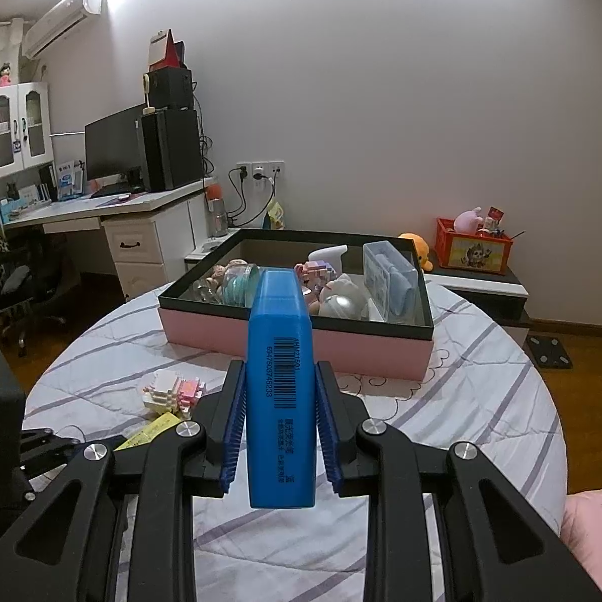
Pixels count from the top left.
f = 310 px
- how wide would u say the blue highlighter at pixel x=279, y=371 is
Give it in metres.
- 0.024 m
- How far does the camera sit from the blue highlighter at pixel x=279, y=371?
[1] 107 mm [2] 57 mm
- 1
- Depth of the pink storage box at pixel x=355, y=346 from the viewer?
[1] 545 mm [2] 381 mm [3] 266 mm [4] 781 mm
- 3
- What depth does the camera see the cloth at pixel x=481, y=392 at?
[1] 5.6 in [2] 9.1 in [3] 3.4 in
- 2
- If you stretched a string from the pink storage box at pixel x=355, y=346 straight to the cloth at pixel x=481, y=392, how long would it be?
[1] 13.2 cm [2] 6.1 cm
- 1
